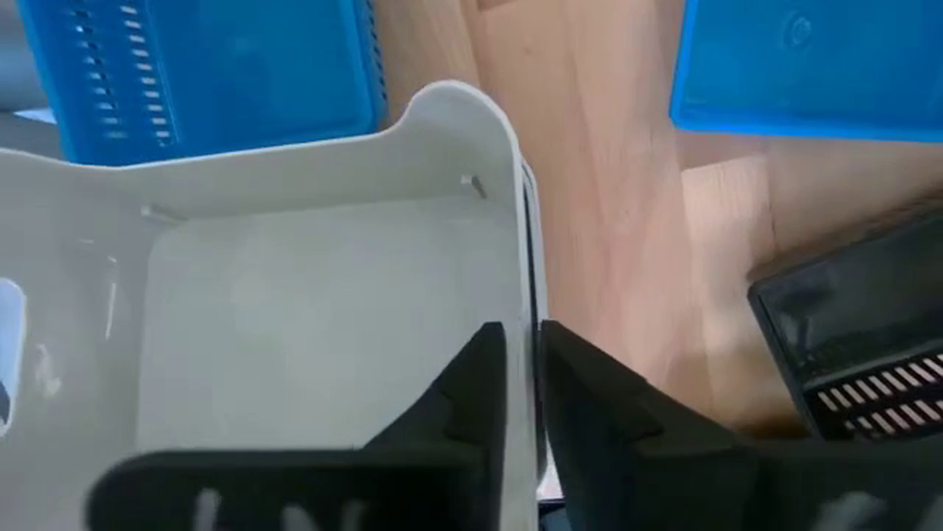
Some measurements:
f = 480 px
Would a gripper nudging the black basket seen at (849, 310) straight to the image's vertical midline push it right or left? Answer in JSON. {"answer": "left"}
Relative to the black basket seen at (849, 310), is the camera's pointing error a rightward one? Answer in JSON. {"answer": "no"}
